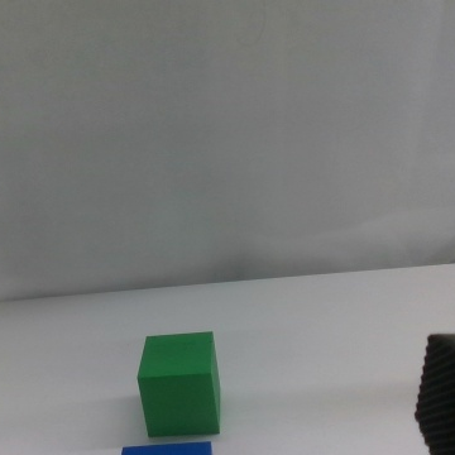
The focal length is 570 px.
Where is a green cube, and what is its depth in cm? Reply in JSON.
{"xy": [178, 373], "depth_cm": 37.1}
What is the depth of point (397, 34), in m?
0.522
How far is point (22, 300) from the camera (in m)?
0.633
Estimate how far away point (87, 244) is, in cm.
60.6
